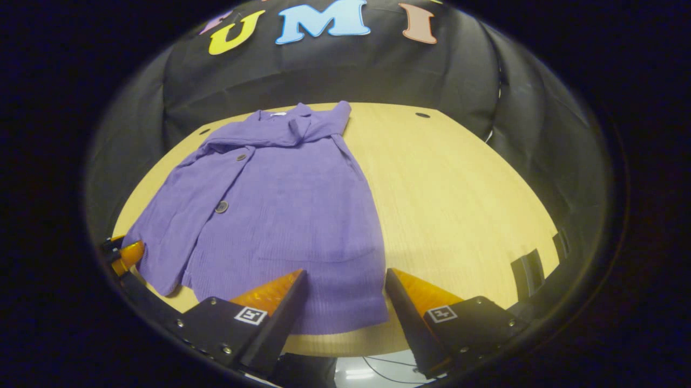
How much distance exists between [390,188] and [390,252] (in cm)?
10.1

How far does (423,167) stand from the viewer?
26.1cm

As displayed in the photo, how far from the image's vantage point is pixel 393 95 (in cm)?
54.5

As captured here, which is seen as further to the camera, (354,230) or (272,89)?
(272,89)

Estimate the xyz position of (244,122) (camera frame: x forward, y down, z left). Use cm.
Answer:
(32.8, -21.1, 24.8)

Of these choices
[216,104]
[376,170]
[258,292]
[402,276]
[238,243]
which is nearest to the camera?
[258,292]

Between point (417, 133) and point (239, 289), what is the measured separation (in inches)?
17.71

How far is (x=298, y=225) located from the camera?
0.172 m

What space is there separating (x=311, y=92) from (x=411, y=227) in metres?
0.645

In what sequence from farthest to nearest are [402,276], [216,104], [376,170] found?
[216,104] > [376,170] > [402,276]

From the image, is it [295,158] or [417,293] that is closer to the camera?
[417,293]

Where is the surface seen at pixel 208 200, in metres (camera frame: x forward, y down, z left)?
(0.190, 0.002, 0.198)

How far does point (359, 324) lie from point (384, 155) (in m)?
0.275

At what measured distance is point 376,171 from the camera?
250mm

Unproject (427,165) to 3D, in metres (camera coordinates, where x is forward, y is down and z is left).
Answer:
(0.264, -0.063, -0.136)

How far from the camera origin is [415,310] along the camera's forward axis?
0.075 m

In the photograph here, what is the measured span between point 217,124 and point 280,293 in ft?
2.587

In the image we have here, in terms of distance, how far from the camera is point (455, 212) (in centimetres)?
19.2

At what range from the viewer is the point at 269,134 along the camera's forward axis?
0.993ft

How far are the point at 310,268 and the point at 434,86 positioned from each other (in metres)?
0.786

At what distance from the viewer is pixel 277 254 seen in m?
0.145

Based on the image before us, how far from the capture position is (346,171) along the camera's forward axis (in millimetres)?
240

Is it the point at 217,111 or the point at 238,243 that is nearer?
the point at 238,243
